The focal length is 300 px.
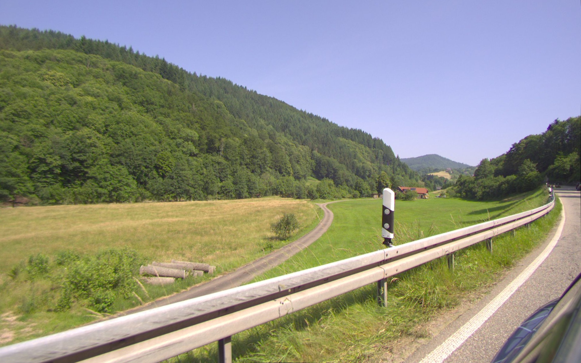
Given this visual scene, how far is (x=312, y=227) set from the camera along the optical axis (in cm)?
6538

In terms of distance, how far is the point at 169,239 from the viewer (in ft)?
151

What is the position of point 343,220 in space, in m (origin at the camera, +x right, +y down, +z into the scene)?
(14.66, 10.62, 77.23)

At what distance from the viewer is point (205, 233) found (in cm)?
5197

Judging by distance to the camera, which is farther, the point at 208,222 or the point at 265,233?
the point at 208,222

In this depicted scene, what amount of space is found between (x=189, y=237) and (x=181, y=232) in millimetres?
3324

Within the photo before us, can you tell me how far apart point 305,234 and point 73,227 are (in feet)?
138

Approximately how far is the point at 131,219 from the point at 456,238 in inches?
2432

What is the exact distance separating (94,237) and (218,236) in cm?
1799

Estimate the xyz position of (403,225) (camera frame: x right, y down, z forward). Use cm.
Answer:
(2585, 1006, 6641)

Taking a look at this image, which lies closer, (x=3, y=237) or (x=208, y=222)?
(x=3, y=237)

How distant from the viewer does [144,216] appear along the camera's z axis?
73.4 metres

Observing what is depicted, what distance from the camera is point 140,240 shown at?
144ft

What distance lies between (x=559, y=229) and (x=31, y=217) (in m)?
84.3

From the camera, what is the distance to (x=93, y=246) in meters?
38.8

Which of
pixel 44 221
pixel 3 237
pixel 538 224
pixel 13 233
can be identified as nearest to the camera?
pixel 538 224

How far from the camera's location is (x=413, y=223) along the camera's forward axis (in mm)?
67489

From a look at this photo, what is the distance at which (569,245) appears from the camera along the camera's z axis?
7318 millimetres

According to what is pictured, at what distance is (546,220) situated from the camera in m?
10.4

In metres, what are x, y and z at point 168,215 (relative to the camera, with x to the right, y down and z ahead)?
(-29.80, 9.03, 75.94)

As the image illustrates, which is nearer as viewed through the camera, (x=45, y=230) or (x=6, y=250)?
(x=6, y=250)

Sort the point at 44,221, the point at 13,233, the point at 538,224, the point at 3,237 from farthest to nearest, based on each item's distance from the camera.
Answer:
1. the point at 44,221
2. the point at 13,233
3. the point at 3,237
4. the point at 538,224

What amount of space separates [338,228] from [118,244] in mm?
41023
